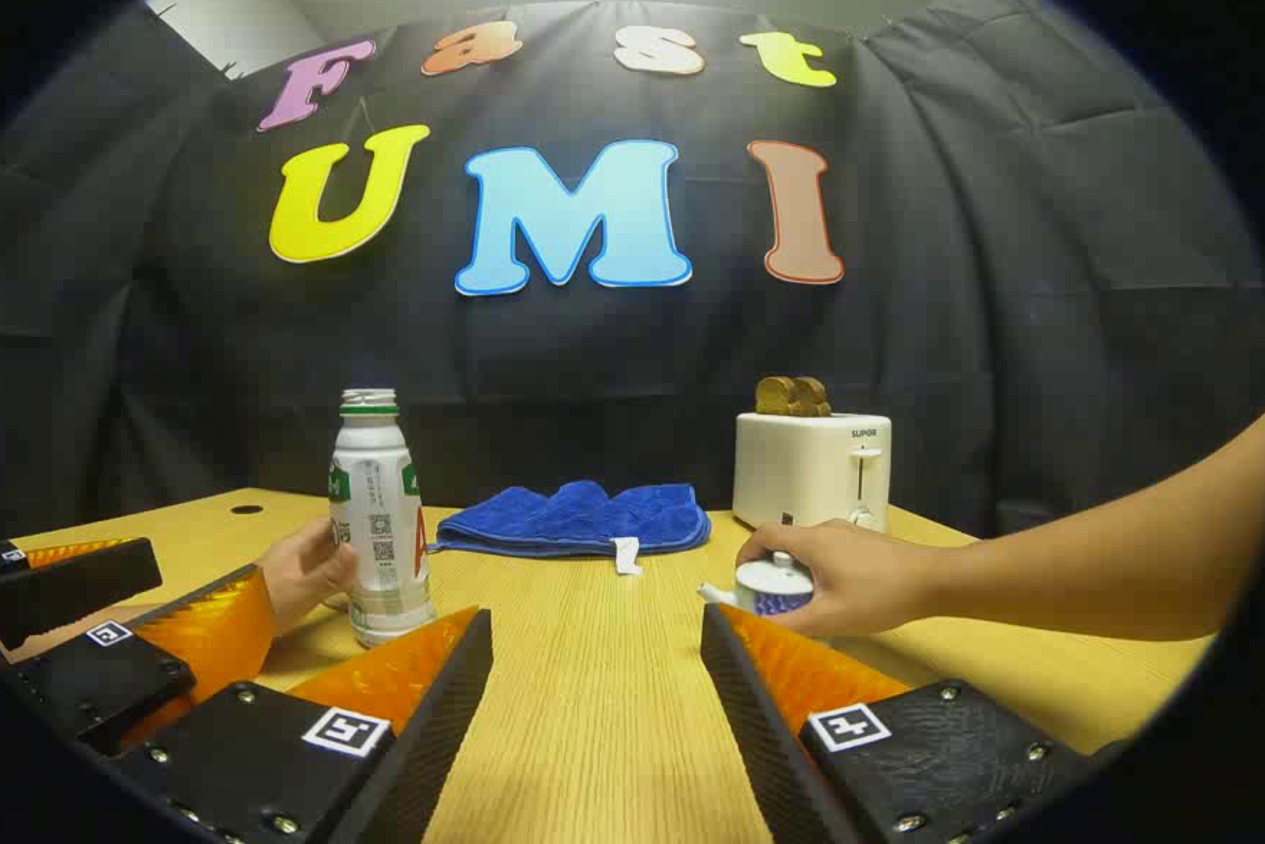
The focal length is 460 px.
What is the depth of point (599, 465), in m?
0.673
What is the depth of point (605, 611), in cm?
33.7
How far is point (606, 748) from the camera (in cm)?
16.7
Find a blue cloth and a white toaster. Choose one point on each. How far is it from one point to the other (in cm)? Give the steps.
Blue cloth: at (527, 523), depth ≈ 50.6 cm
White toaster: at (808, 458), depth ≈ 43.0 cm
Difference in the image plane ≈ 30.8 cm
Depth difference = 50.6 - 43.0 = 7.6 cm
Total distance = sqrt(difference in the image plane^2 + depth difference^2) = sqrt(30.8^2 + 7.6^2) = 31.7 cm
